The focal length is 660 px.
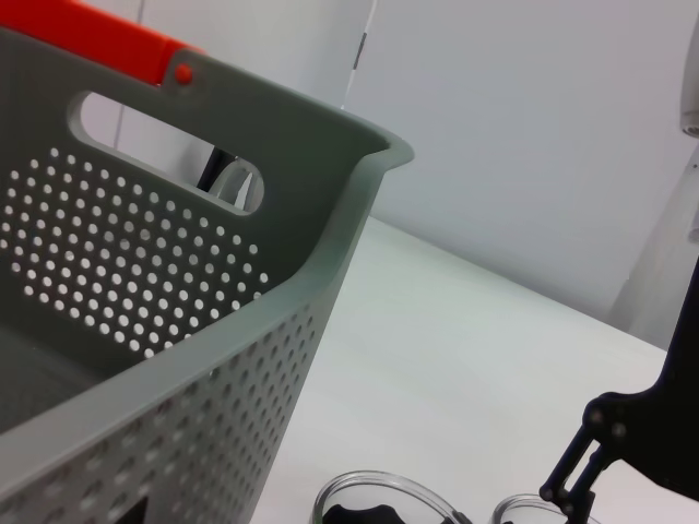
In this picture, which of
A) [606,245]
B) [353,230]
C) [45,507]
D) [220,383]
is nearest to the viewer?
[45,507]

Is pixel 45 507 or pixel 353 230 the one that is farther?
pixel 353 230

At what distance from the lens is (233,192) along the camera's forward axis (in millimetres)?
586

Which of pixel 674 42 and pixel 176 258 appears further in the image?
pixel 674 42

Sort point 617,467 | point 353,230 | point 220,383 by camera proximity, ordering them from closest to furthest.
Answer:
point 220,383 → point 353,230 → point 617,467

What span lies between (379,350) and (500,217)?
0.345 metres

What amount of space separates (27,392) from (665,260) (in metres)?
0.664

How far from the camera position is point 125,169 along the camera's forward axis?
0.335 meters

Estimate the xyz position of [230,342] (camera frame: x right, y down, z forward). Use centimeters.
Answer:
(-2.6, 1.8, 15.8)

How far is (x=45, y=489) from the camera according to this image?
0.122 metres

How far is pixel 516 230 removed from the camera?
2.608 feet

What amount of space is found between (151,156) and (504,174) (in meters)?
0.421

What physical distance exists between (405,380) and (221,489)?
0.278 meters

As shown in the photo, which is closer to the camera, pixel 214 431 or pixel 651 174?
pixel 214 431

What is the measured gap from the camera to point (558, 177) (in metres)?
0.761

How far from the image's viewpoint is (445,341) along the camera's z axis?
571 mm

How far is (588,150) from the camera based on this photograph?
74.3cm

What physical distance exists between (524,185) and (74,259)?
1.832 feet

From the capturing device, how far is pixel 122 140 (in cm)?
49.8

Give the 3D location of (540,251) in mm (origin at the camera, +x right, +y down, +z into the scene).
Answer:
(235, -17, 792)

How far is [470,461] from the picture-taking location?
42.0 centimetres

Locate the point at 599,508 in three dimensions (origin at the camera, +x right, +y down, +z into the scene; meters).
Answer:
(0.160, 0.151, 0.418)

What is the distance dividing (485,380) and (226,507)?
325mm
